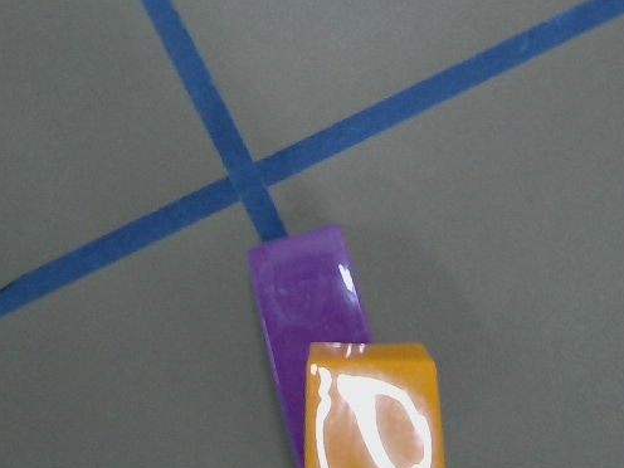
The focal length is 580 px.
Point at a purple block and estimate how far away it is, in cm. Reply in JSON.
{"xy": [302, 274], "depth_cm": 18.5}
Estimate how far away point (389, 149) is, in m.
0.21
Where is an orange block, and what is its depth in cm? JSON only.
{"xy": [375, 439], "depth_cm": 13.1}
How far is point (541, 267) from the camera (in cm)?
20.4
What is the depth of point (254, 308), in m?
0.20
